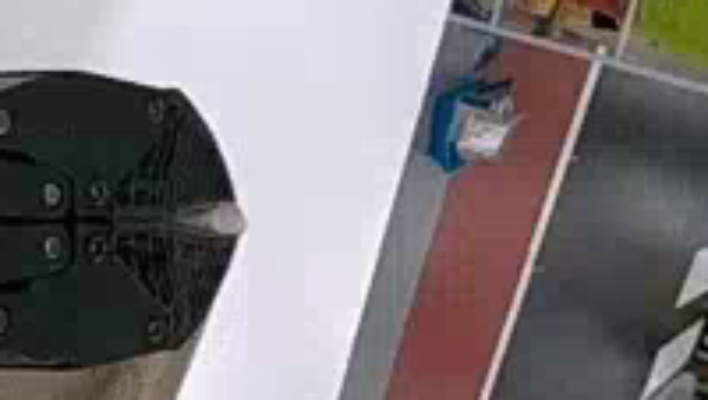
### At what distance from the camera does point (426,189) appear (meters)? Digits only.
2.338

### Please tell me the depth of point (164,15) as seen from the camera. Use meters. Digits only.
0.432

### Tell me how far into the scene point (415,139) sits, measured from the camera. Use meters. Digits only.
2.190

### How far does point (592,313) lie from the point of view of this shot (meters)? Digits only.
4.272

